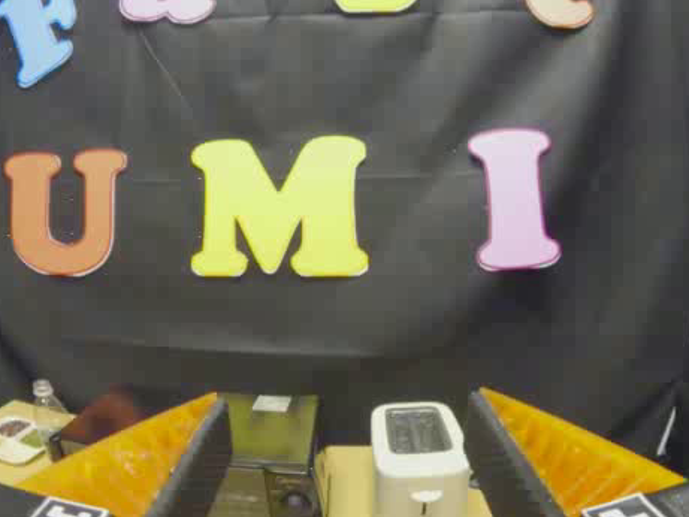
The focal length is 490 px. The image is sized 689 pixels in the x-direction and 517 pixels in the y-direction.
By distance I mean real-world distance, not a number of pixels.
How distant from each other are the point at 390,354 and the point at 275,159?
1.621 ft

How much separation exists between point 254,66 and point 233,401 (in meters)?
0.740

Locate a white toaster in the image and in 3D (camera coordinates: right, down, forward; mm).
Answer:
(420,469), at (93, 295, 532)

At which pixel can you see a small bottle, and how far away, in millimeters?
[50,404], 616 millimeters

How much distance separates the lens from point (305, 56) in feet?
3.002

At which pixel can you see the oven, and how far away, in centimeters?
(266, 487), 49.7 centimeters

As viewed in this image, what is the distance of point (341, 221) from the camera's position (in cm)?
93.1

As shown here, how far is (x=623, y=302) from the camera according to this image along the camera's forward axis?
2.901ft

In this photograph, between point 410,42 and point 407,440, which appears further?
point 410,42

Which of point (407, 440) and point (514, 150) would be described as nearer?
point (407, 440)

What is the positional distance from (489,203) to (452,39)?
0.401 metres

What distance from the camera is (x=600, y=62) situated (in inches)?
33.50

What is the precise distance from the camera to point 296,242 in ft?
3.088

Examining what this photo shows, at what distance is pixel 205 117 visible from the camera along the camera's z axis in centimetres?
93.7

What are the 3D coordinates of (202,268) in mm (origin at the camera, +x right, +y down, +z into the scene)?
(-288, 26, 950)

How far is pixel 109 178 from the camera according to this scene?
941mm

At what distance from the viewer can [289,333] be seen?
0.930 metres

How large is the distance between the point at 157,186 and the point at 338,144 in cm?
39.1

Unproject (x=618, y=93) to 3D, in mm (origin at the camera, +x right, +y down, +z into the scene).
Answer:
(603, -391, 870)

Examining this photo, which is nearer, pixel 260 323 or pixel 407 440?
pixel 407 440
